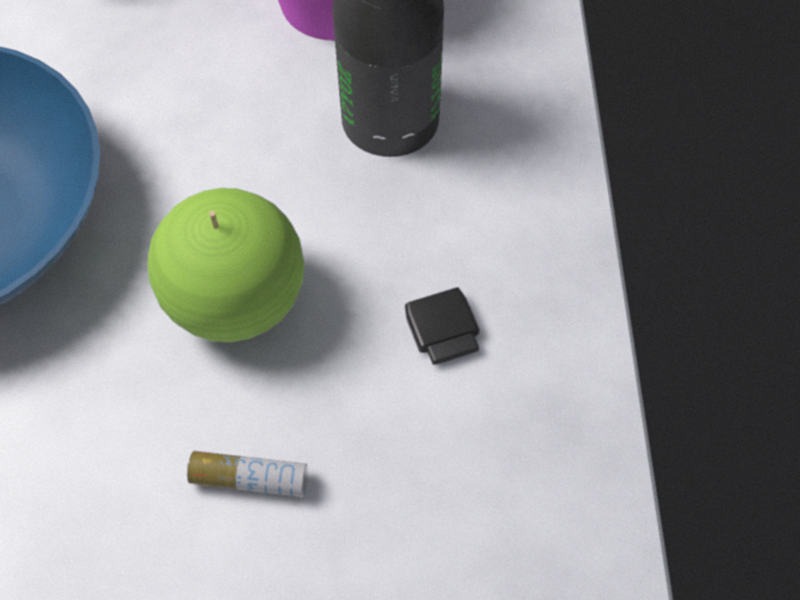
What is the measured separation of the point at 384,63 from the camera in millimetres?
490

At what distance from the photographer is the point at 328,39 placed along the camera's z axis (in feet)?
1.934

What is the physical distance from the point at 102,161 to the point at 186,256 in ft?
0.418

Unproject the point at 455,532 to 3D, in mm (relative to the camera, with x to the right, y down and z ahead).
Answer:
(24, 99, 458)

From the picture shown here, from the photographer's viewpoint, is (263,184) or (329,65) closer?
(263,184)

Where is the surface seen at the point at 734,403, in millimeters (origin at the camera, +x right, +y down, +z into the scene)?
(420, 130, 1356)

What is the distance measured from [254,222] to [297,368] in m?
0.075

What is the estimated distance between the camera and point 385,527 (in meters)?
0.460

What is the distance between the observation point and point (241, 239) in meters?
0.456

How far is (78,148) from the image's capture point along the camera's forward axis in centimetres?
52.7

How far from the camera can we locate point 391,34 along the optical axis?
47.9 centimetres

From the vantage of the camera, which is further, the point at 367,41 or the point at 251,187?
the point at 251,187

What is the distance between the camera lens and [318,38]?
59.1cm

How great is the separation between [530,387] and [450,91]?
0.175 meters

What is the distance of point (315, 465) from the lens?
0.473 m

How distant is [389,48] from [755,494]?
3.237ft

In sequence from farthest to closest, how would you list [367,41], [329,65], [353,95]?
[329,65] > [353,95] > [367,41]
